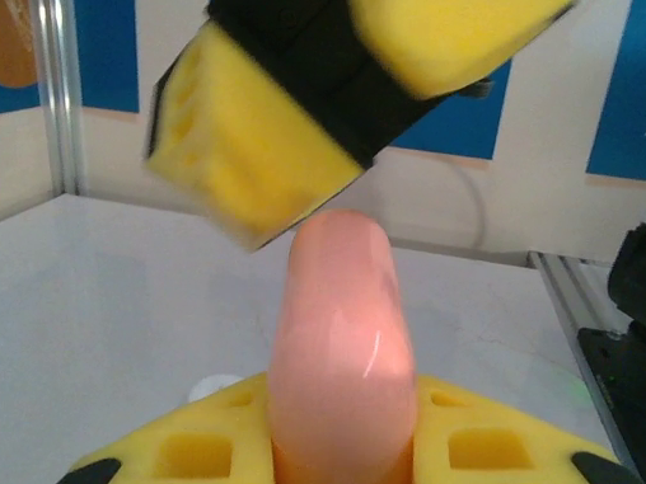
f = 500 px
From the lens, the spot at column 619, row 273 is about 38.8 cm away.
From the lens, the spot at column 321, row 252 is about 8.3 cm away.
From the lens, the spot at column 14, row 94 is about 69.4 cm away.
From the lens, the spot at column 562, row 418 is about 40.3 cm away.
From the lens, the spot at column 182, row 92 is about 11.6 cm away.
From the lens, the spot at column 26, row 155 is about 73.5 cm away.
